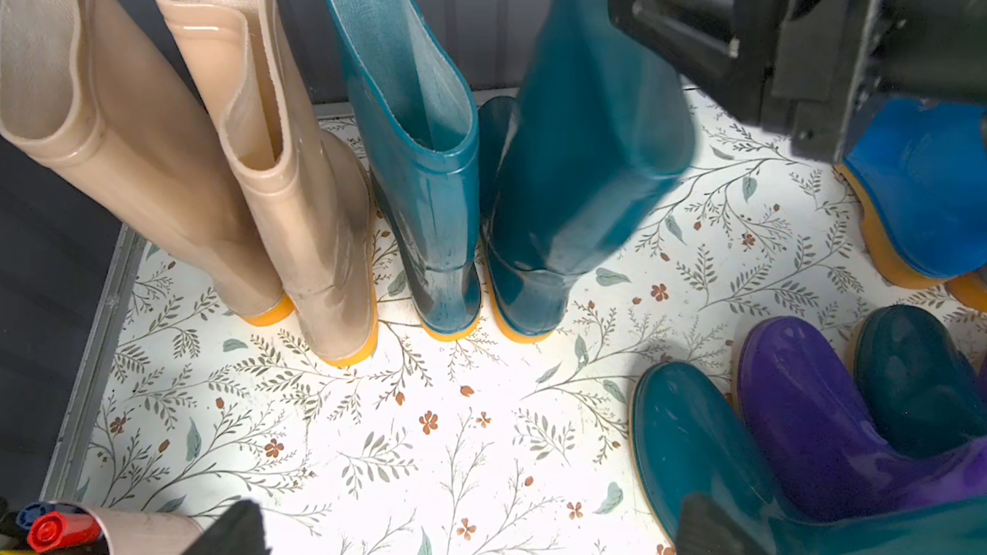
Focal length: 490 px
Prompt: Starting at the teal boot located at (x=630, y=153) and applying the offset to the purple boot located at (x=844, y=475) twice, on which side of the purple boot located at (x=844, y=475) do you land, right or left?
Response: right

Prompt: Camera's view: is leftward or rightward the way to push the purple boot located at (x=844, y=475) so it ends up touching the tall beige rubber boot located at (x=99, y=110)?
Response: leftward

Prompt: To push the tall beige rubber boot located at (x=99, y=110) toward the teal boot located at (x=630, y=153), which side of the tall beige rubber boot located at (x=99, y=110) does my hand go on, left or right, from the camera's view?
Response: left

Prompt: Would a student be correct in claiming the camera is closer to the purple boot located at (x=844, y=475) than to the teal boot located at (x=630, y=153)?
Response: no

